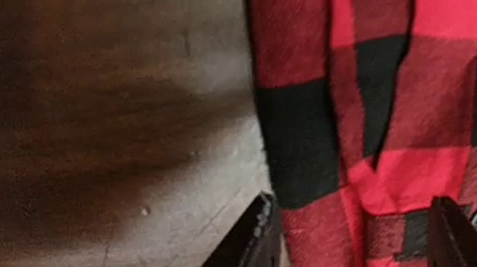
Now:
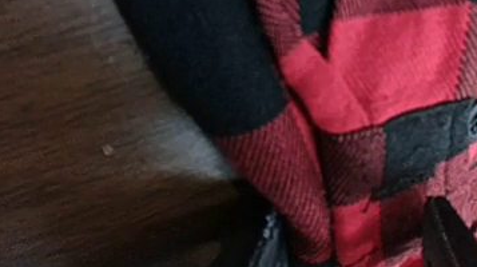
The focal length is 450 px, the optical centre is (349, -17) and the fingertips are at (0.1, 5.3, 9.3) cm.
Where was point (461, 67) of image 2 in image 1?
[461, 185]
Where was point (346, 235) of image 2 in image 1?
out of view
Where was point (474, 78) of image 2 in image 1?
[471, 192]
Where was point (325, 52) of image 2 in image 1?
[374, 168]
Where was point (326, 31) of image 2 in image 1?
[377, 156]
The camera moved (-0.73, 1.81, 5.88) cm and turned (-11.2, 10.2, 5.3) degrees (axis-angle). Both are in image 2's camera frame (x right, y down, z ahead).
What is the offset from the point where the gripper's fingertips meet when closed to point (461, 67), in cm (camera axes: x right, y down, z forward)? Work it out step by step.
Match in image 1: (461, 185)
Lens distortion: too large to triangulate
Estimated depth ≈ 10.2 cm
Right of the camera = (x - centre x) × depth / focal length = (461 - 349) × 10.2 / 450 = 2.5 cm
Down from the camera = (y - centre y) × depth / focal length = (67 - (-17)) × 10.2 / 450 = 1.9 cm
From the fingertips = (right, down, depth) - fingertips = (2.5, 1.9, 10.2) - (0.1, 5.3, 9.3) = (2.4, -3.4, 0.9) cm
Between the fingers? no
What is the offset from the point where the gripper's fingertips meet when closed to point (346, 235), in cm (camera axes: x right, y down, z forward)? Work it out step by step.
Match in image 1: out of view, so can't triangulate
Estimated depth ≈ 9.1 cm
Right of the camera ≈ -0.1 cm
Down from the camera ≈ 5.7 cm
From the fingertips = (right, down, depth) - fingertips = (-0.1, 5.7, 9.1) - (0.1, 5.3, 9.3) = (-0.2, 0.4, -0.2) cm
Between the fingers? yes
